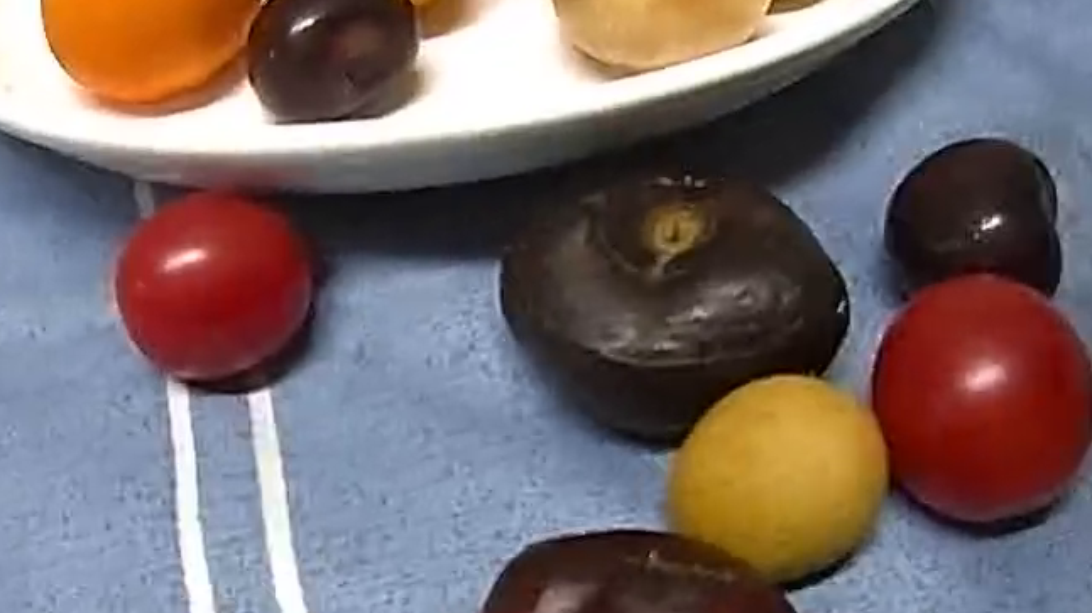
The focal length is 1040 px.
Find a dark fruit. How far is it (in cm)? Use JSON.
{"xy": [655, 294], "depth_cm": 13.8}
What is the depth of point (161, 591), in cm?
13.3
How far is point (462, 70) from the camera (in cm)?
19.0
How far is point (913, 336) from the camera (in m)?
0.131
